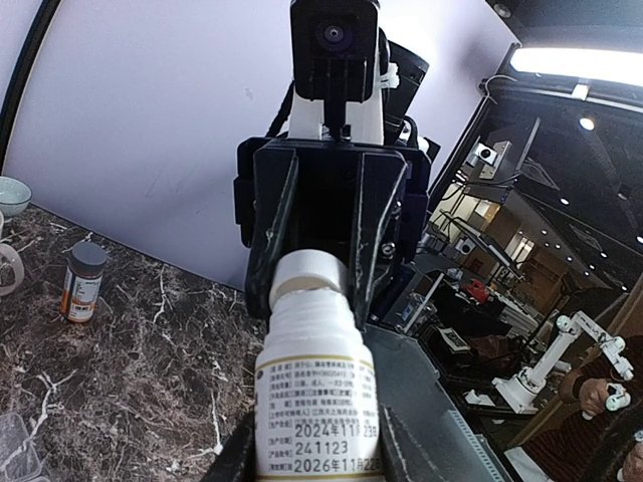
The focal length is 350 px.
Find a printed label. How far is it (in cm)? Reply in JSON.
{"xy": [315, 411], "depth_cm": 7.2}
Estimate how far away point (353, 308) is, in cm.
10.7
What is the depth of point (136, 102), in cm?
60.5
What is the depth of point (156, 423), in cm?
35.2
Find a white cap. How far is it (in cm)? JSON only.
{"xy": [304, 268], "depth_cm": 10.6}
